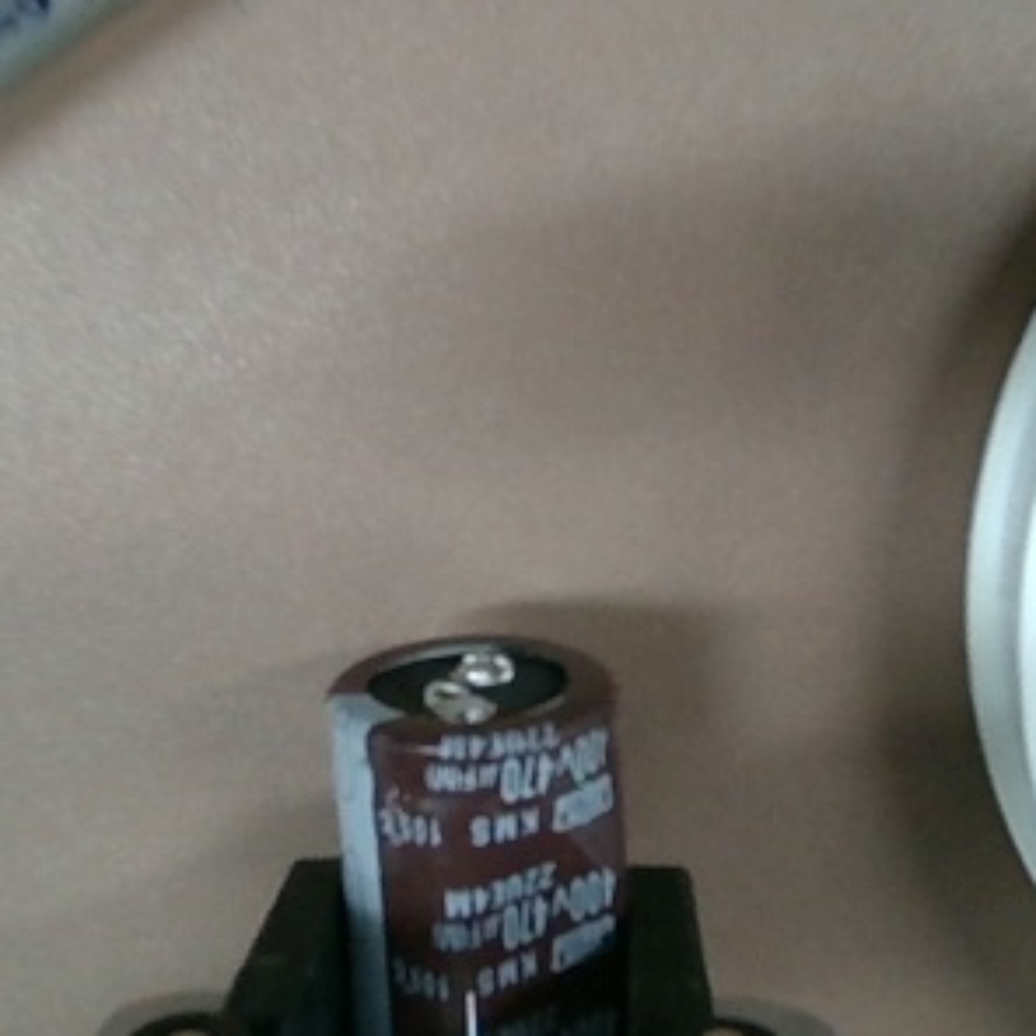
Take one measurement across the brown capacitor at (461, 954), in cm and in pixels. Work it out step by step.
Actual size ≈ 2.7 cm
Edges: (352, 961), (618, 944)
Size in pixels = √((618 − 352)² + (961 − 944)²) = 267 px
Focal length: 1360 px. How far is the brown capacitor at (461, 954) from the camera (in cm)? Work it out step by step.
Depth = focal length × actual size ÷ size in pixels = 1360 × 2.7 ÷ 267 = 13.8 cm
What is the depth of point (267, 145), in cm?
16.8
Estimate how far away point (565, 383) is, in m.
0.170
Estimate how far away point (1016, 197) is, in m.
0.164
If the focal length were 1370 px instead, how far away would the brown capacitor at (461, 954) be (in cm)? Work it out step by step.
Depth = focal length × actual size ÷ size in pixels = 1370 × 2.7 ÷ 267 = 13.9 cm
